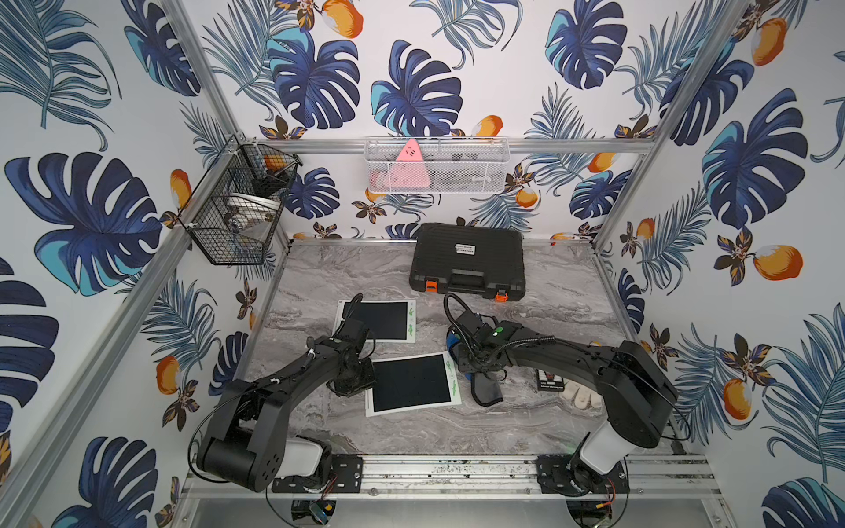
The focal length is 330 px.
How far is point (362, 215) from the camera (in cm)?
120.8
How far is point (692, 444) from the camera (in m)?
0.837
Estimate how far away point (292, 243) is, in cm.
126.9
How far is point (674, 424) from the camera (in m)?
0.883
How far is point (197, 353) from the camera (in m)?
0.803
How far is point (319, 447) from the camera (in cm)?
65.5
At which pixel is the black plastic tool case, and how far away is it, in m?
(458, 258), 1.109 m
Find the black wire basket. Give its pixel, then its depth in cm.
(234, 216), 84.9 cm
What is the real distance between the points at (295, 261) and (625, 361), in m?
1.057
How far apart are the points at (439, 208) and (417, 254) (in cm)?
18.9
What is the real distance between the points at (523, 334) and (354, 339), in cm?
36.3
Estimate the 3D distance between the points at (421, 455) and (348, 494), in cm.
18.3
